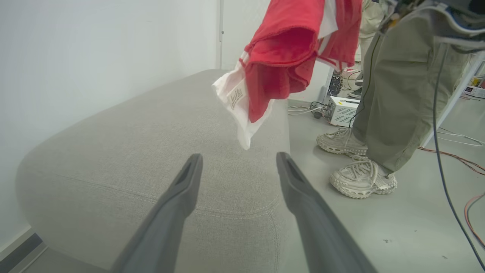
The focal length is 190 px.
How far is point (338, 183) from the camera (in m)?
0.746
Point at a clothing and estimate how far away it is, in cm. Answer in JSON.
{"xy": [393, 122], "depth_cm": 58.9}
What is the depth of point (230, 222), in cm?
26.7
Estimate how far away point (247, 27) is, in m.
1.580
